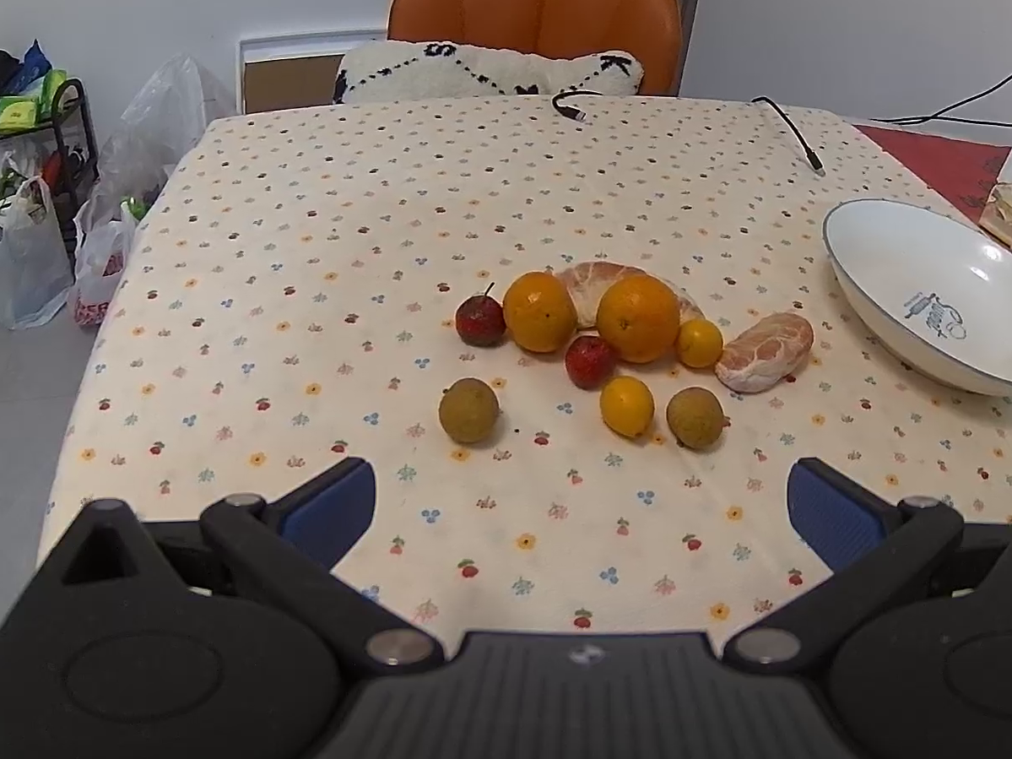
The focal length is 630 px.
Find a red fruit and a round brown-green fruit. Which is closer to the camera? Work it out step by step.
Red fruit: at (589, 361), depth ≈ 29.4 cm
Round brown-green fruit: at (467, 411), depth ≈ 25.5 cm
Depths: 25.5 < 29.4
Answer: round brown-green fruit
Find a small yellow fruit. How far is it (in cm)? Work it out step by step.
Pixel: (626, 399)
Edge pixels: (600, 392), (652, 418)
Span in the image = sqrt((652 - 600)^2 + (418 - 392)^2) = 58 px
Real span ≈ 2.5 cm
Depth = focal length * real span / span in the image = 630 * 2.5 / 58 = 27.2 cm
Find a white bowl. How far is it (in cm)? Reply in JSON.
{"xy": [945, 296], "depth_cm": 41.0}
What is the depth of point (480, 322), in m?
0.31
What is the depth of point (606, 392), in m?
0.28
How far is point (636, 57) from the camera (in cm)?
93.8
